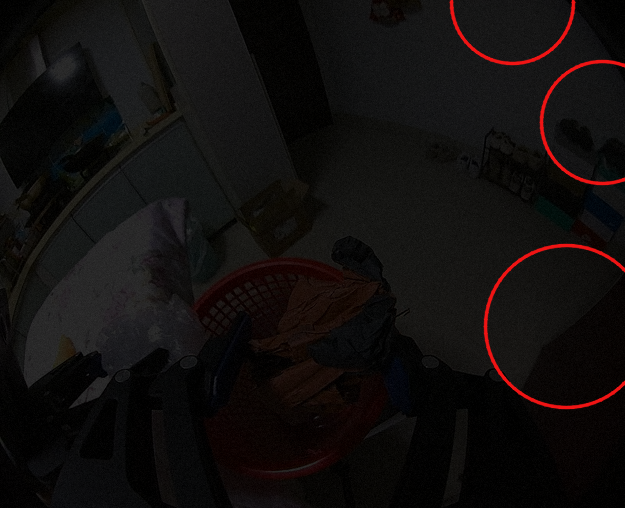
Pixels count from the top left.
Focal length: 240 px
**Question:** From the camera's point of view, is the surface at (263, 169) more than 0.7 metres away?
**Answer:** Yes.

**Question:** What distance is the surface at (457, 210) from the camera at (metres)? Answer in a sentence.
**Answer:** I'd say 1.063 metres.

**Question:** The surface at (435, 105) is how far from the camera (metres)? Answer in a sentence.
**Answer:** It's roughly 1.278 metres from the lens.

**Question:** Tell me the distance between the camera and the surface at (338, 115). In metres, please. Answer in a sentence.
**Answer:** That's 2.075 metres.

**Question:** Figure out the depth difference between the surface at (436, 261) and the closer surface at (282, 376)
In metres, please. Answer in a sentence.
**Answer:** It's 0.839 metres deeper.

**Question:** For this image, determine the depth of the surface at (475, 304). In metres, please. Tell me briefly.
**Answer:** Somewhere near 0.762 metres.

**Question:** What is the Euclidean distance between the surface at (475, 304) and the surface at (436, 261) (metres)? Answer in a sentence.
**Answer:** I get 0.256 metres.

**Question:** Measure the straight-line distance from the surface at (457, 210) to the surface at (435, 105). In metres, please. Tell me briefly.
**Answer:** Looks like 0.862 metres.

